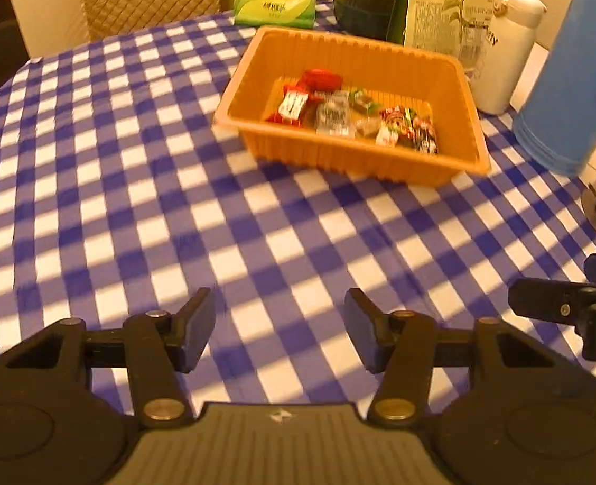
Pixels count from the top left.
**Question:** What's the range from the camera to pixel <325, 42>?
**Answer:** roughly 0.455 m

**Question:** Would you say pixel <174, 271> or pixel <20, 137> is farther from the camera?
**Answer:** pixel <20, 137>

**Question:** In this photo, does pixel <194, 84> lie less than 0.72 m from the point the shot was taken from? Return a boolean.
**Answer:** true

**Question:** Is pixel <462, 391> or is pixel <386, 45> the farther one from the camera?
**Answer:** pixel <386, 45>

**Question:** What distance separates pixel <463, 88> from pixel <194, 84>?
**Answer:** roughly 0.341 m

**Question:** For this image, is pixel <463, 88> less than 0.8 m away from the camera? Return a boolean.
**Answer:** true

